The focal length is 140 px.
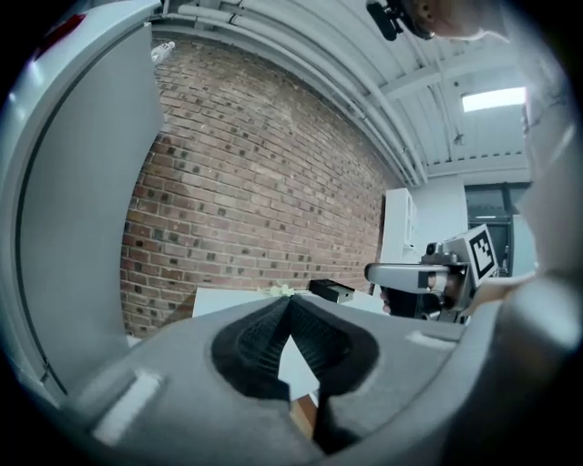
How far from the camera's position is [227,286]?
67.7 centimetres

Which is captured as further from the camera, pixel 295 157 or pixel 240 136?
pixel 295 157

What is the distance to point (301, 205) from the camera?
92.6 centimetres

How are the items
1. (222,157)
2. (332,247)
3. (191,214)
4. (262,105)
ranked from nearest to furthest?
(191,214) → (222,157) → (262,105) → (332,247)

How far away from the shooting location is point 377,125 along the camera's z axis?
126.2 cm

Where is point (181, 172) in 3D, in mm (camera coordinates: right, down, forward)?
(-549, -292, 534)

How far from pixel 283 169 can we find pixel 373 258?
4.801 feet

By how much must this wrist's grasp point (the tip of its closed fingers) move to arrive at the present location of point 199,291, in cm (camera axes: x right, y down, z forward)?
(-46.4, 23.6, 44.6)

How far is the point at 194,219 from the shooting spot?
1.918ft

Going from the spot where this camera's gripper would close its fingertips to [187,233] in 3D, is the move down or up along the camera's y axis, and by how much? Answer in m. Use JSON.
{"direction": "up", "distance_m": 0.046}

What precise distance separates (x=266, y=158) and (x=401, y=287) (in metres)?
0.869

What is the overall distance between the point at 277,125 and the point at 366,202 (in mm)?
1169

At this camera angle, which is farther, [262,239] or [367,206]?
[367,206]

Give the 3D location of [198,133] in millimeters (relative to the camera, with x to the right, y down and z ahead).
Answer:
(-508, -525, 550)

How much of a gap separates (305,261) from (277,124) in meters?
0.981

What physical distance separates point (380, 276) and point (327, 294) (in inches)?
30.90

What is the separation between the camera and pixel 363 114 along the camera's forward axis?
3.751ft

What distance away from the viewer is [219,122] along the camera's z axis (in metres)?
0.603

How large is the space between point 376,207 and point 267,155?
142.5 centimetres

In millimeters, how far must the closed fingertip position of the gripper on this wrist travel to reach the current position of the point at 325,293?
844

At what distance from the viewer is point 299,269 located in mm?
933

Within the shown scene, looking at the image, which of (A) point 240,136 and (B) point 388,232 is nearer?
(A) point 240,136

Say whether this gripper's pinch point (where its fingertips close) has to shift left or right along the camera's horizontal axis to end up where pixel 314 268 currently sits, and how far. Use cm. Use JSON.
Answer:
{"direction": "right", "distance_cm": 14.9}

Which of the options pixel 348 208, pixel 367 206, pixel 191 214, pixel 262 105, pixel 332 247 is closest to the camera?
pixel 191 214

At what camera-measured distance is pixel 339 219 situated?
3.759 ft

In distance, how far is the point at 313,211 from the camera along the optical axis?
984mm

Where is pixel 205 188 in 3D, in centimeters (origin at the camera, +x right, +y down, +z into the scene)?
(-44.3, -21.6, 60.4)
